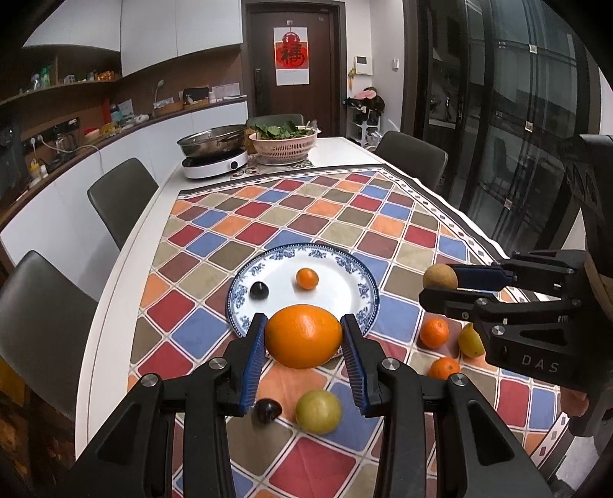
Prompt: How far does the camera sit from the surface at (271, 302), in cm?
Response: approx. 33.8 cm

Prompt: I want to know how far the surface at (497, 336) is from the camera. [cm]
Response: approx. 7.5 cm

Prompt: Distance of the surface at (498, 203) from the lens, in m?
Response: approx. 1.051 m

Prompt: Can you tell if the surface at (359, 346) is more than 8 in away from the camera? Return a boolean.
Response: false

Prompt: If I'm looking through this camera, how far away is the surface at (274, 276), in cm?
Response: approx. 37.5 cm

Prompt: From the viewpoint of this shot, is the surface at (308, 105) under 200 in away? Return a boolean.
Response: true

